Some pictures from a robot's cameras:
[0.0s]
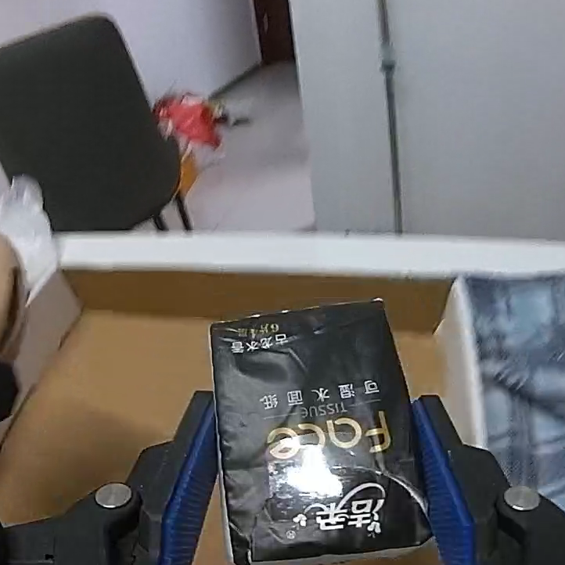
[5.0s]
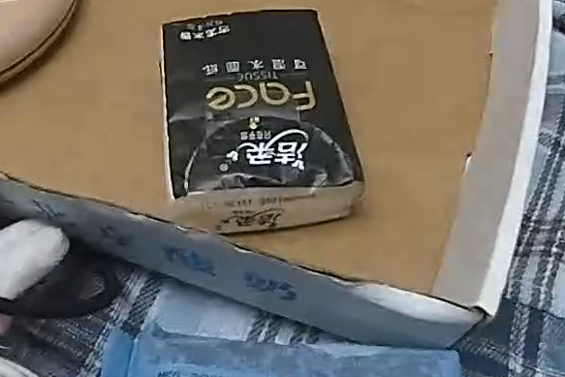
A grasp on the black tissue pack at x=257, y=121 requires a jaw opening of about five centimetres.
